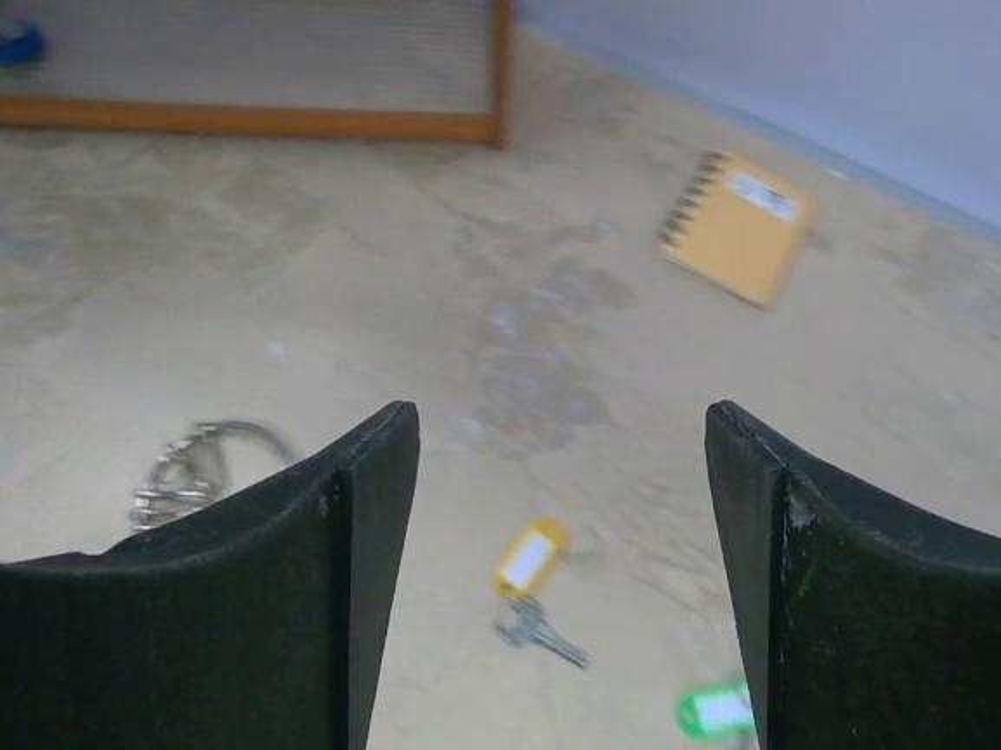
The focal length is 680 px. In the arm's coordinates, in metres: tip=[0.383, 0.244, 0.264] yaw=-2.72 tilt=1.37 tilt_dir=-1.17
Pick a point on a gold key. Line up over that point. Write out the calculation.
Gold key: at (529, 559)
Where the gripper would land: (515, 579)
Offset right in the image ≈ 0.008 m
Offset up in the image ≈ 0.010 m
Image right, in the arm's axes = (cos(yaw), sin(yaw)) = (cos(-2.72), sin(-2.72)) = (-0.912, -0.409)
Image up, in the arm's axes = (-sin(yaw), cos(yaw)) = (0.409, -0.912)
Move = offset right × image right + offset up × image up = 0.008 × (-0.912, -0.409) + 0.010 × (0.409, -0.912) = (-0.003, -0.012) m
New position = tip + move = (0.383, 0.244) + (-0.003, -0.012) = (0.380, 0.232) m
Distance to move = √((-0.003)² + (-0.012)²) = 0.012 m
Lined up already (within 0.02 m)? 0.012 < 0.02, so yes
